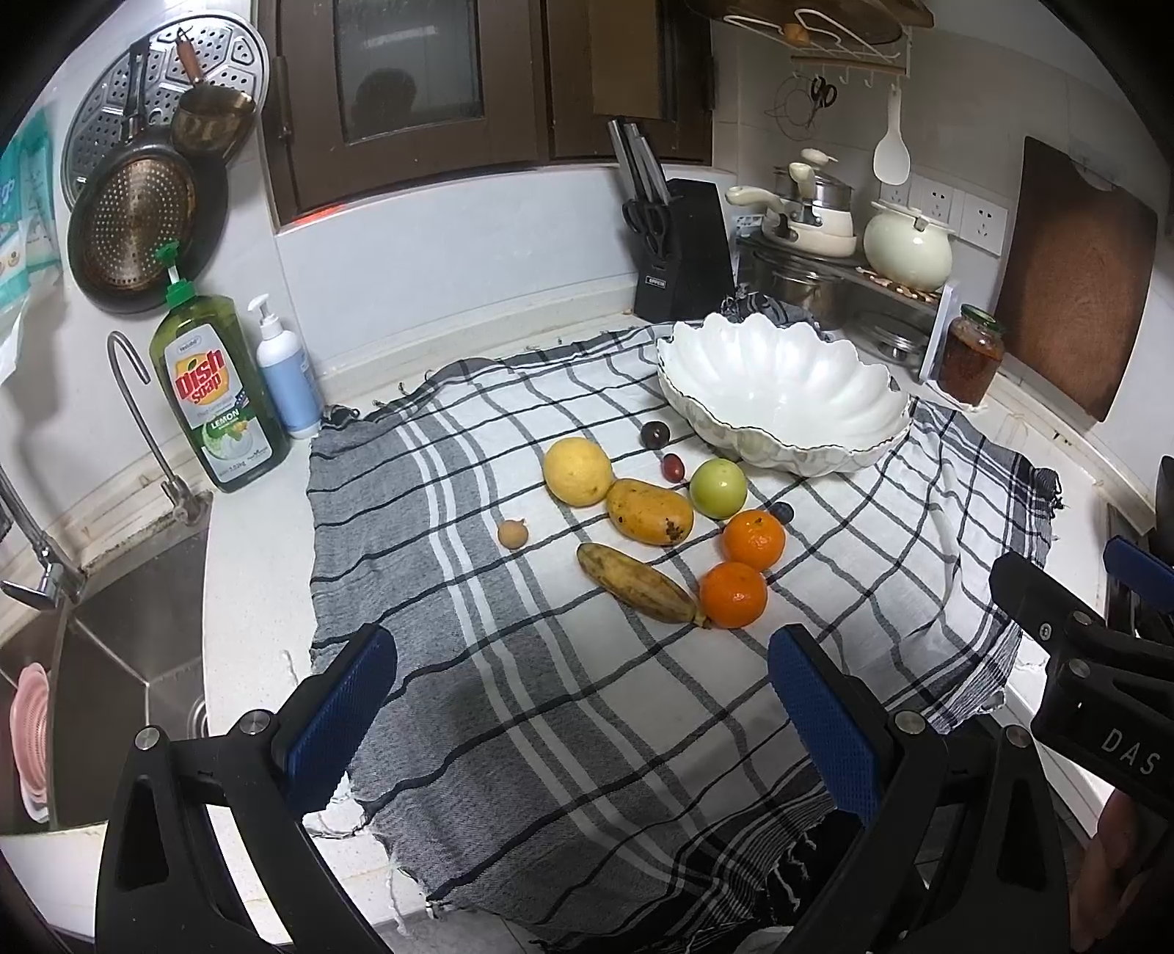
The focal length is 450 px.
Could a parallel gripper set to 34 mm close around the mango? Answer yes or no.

no

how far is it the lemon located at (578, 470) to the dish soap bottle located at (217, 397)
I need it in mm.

391 mm

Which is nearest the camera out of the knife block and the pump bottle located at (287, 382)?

the pump bottle

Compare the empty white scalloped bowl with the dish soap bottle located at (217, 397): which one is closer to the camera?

the dish soap bottle

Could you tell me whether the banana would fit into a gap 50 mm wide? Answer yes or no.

yes

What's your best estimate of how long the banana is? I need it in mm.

105 mm

